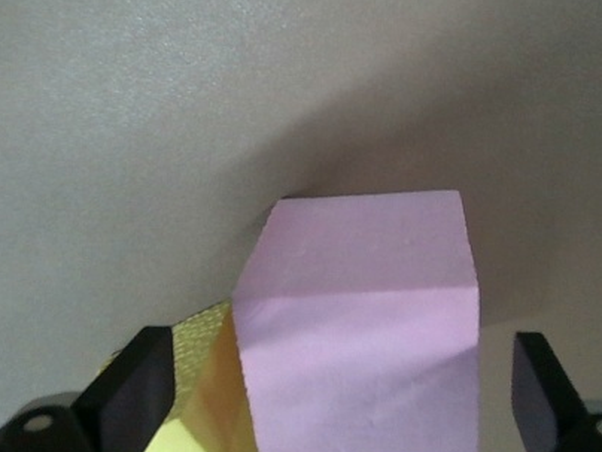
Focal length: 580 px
<question>For the pink block, what's the left/right correction for the gripper? Measure in cm. Leave out the unit. Use signs: + is right.</question>
<answer>+0.5</answer>
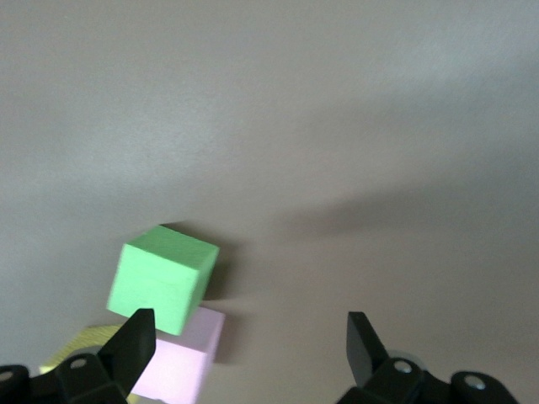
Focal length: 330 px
<question>For the pink block at <177, 370>, what's the left/right correction for the gripper? Measure in cm. Leave out the unit. Count right as positive.</question>
<answer>-6.8</answer>
